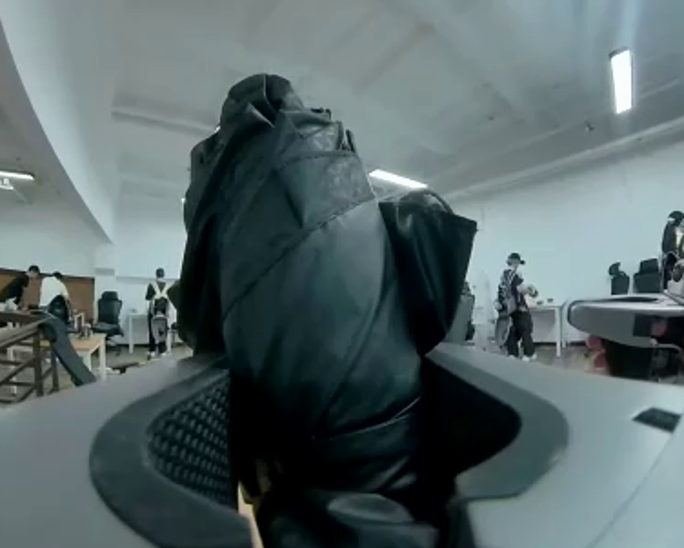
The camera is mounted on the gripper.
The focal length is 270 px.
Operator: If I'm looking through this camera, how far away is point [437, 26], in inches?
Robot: Roughly 78.6 inches.
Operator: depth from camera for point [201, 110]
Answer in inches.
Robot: Point [201, 110] sits about 108.1 inches away.
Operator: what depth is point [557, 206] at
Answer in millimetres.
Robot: 3857 millimetres.
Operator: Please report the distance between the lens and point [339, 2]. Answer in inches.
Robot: It's roughly 66.3 inches from the lens.
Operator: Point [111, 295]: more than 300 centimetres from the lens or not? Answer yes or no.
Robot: yes
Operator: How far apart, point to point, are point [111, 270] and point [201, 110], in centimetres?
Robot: About 343.4 centimetres, straight-line.
